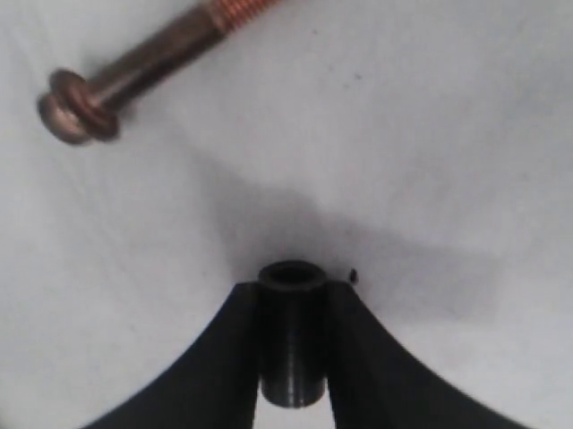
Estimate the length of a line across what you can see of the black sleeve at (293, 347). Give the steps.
True size ≈ 3.7 cm
Edges: (293, 260), (293, 407)
Size in the image = 407 - 260 = 147 px
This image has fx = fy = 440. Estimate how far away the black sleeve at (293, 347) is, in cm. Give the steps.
Depth = focal length × true size / size in the image = 440 × 3.7 / 147 = 11.1 cm
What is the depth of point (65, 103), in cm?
10.6
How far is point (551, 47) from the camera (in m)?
0.11
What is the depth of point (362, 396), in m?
0.07
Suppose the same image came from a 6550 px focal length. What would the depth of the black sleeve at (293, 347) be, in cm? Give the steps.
Depth = focal length × true size / size in the image = 6550 × 3.7 / 147 = 164.9 cm
